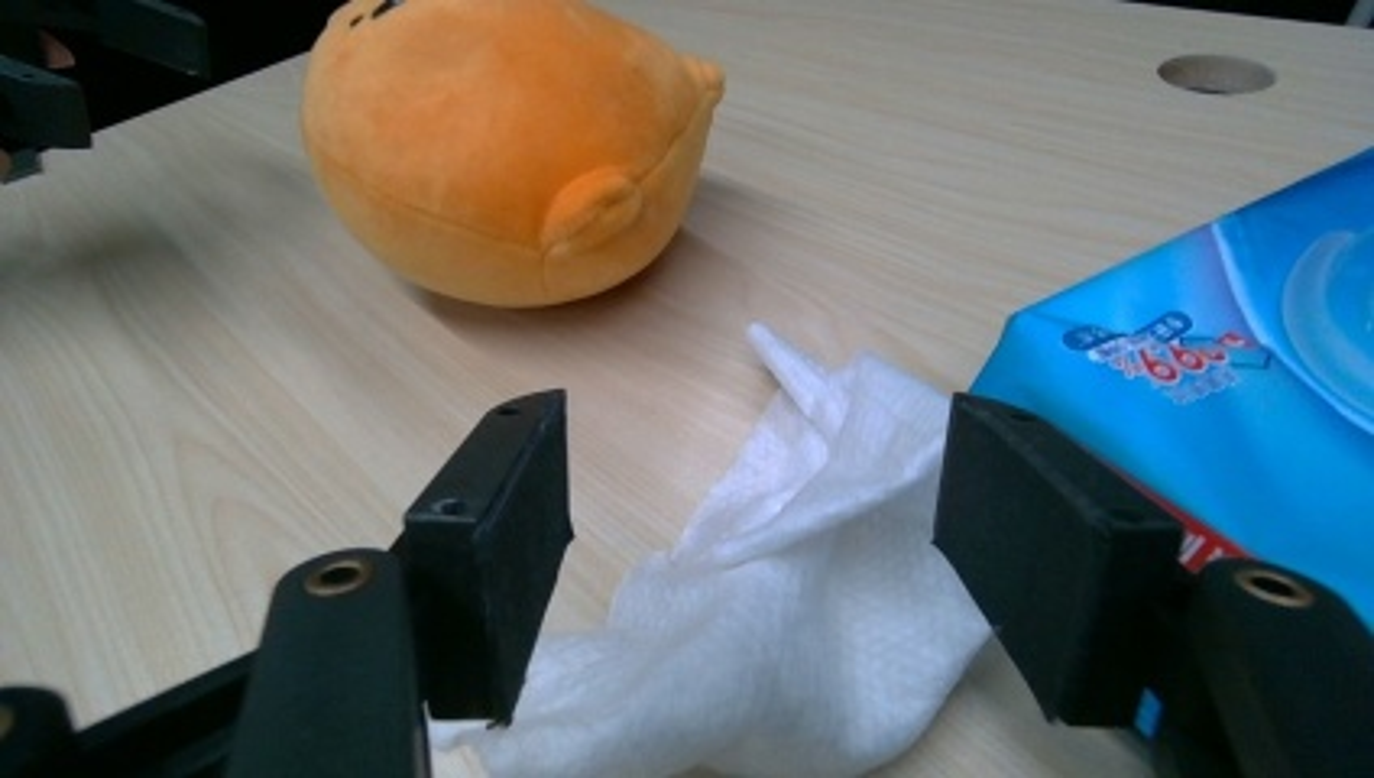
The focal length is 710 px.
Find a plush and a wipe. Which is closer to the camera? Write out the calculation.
Plush: at (507, 115), depth ≈ 20.7 cm
Wipe: at (776, 656), depth ≈ 13.6 cm
Comparison: 13.6 < 20.7
Closer: wipe
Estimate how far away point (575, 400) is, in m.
0.24
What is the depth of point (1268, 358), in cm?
14.3
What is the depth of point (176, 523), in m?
0.22
